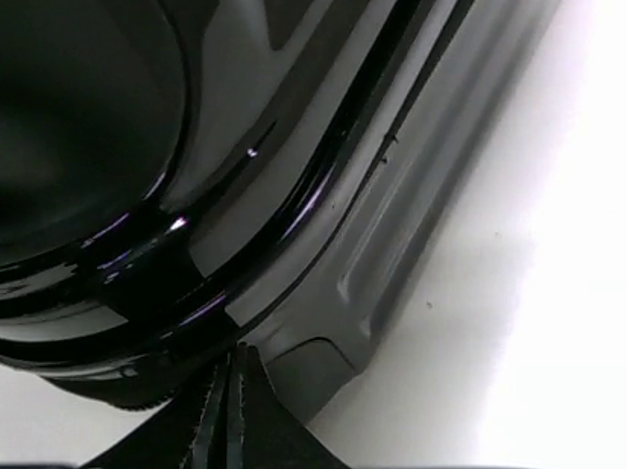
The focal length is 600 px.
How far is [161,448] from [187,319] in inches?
1.68

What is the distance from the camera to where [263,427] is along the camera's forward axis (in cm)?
9.1

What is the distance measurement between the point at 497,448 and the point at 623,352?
5.1 cm

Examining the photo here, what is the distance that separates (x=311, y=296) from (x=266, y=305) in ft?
0.06

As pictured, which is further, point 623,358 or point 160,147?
point 623,358

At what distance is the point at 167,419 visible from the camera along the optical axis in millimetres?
94

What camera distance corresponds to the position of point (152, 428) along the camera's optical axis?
3.53 inches

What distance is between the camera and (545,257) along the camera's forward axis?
0.744ft

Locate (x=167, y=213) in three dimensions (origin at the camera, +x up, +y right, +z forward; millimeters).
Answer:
(4, -26, 106)

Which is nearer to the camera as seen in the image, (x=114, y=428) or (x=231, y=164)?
(x=231, y=164)

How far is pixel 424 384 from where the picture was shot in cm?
21.8

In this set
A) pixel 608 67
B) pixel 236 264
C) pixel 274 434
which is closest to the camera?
pixel 274 434

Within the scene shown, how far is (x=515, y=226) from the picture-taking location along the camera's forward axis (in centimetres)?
23.7

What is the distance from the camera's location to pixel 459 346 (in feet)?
0.72

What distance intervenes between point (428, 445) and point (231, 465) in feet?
0.47

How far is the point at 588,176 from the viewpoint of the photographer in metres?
0.24

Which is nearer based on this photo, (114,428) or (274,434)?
(274,434)

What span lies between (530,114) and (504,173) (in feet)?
0.09

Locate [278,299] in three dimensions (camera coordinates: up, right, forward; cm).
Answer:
(-1.5, -0.8, 13.9)

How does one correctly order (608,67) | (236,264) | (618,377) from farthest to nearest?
(608,67)
(618,377)
(236,264)

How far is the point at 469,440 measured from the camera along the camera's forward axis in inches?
7.98

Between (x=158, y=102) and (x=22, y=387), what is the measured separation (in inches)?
9.35

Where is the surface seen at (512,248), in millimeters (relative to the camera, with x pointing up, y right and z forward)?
(-6, 74, 233)
